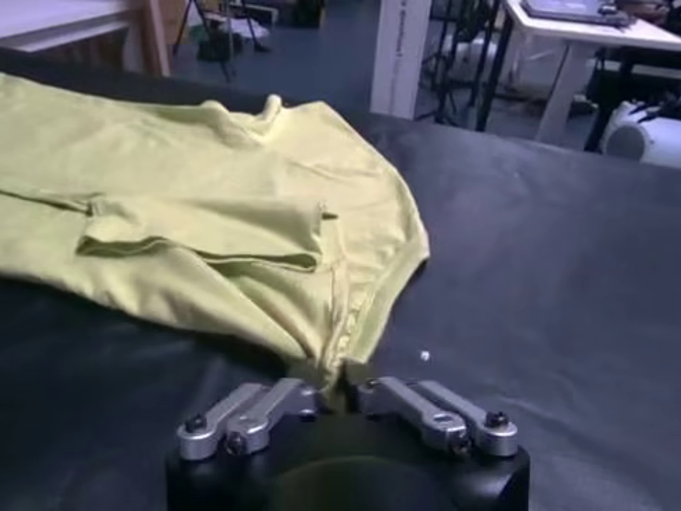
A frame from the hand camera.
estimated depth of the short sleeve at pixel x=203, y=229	0.327 m
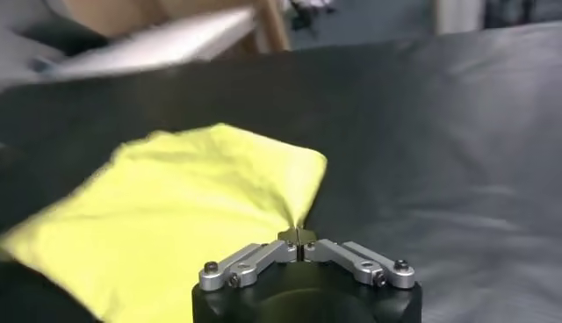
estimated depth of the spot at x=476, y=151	0.254 m
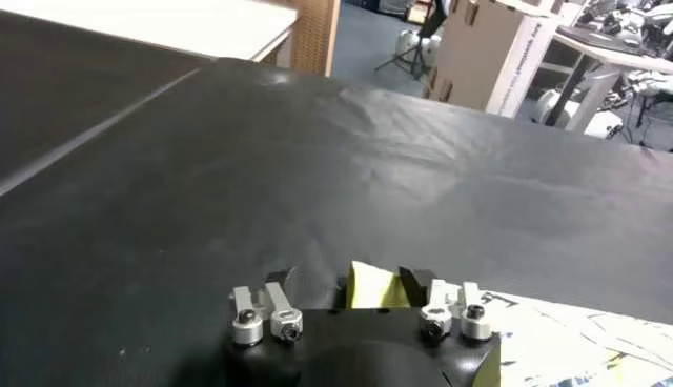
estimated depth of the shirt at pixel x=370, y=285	0.233 m
